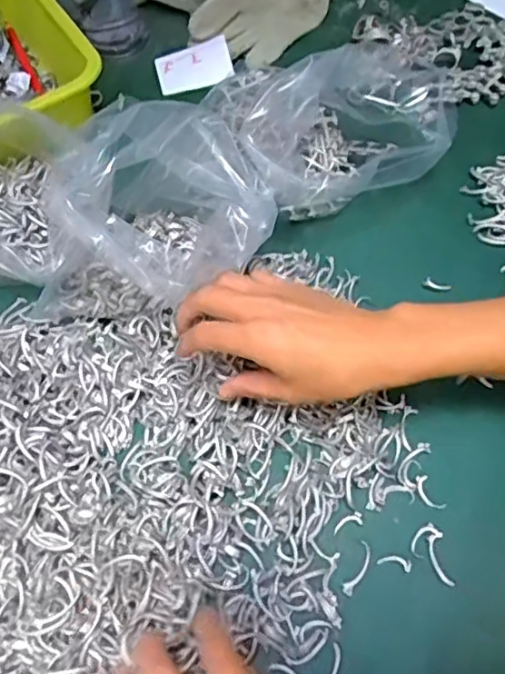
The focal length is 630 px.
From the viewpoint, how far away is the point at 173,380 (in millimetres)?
448

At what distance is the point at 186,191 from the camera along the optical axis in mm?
483

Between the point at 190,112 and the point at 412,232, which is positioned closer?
the point at 190,112

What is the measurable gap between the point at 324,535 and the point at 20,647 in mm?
183

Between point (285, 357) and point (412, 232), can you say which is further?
point (412, 232)

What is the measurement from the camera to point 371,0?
0.684 meters

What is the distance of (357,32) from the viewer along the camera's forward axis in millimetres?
627

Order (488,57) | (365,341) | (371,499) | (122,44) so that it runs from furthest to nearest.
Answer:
(122,44) → (488,57) → (371,499) → (365,341)

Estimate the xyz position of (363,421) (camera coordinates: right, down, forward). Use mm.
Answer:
(73, 55, 414)

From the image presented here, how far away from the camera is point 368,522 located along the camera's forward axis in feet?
1.279

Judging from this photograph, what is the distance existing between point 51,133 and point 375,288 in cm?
27.4

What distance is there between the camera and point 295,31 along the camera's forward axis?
0.661 meters

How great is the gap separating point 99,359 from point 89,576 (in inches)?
5.95

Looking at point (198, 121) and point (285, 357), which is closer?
point (285, 357)

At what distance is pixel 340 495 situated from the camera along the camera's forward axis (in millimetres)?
398

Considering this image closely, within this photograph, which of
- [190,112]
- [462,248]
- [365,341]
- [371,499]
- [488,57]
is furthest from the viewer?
[488,57]

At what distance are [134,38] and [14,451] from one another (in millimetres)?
484

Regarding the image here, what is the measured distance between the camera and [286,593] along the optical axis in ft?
1.226

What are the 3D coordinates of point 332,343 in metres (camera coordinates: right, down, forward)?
(0.046, 0.004, 0.360)

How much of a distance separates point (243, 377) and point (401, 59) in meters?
0.387

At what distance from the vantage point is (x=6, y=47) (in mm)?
665

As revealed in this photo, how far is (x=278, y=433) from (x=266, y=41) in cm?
43.4

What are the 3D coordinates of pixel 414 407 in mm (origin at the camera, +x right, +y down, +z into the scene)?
(109, 47, 422)
